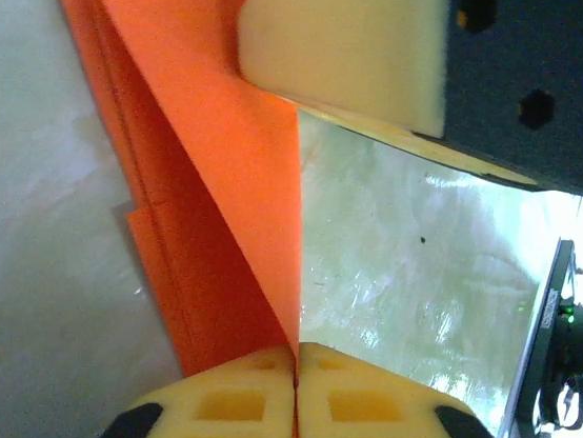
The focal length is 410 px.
the surface at (278, 5) distance to camera - 7 centimetres
the surface at (334, 118) vs the surface at (36, 318) farther - the surface at (334, 118)
sensor-to-surface at (209, 367) distance - 8 centimetres
